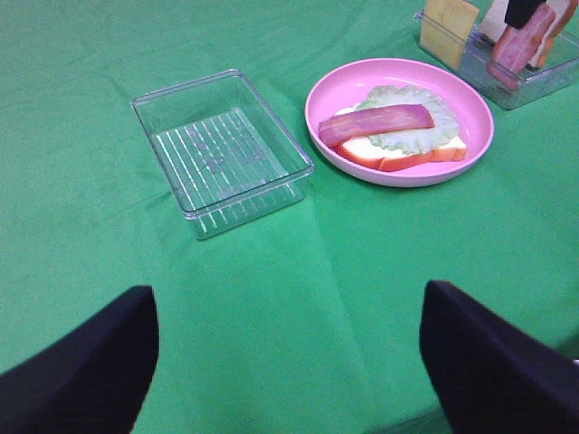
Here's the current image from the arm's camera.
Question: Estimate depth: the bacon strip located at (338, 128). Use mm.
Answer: 504

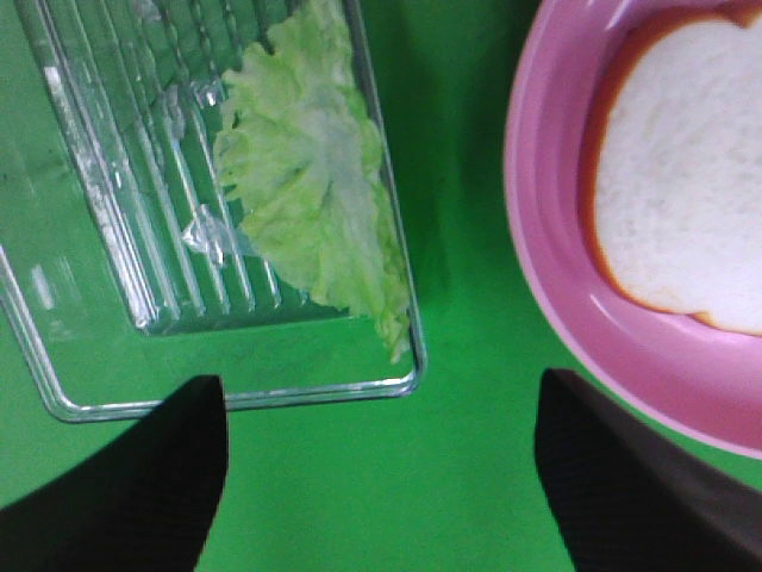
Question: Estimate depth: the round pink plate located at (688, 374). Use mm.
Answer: 207

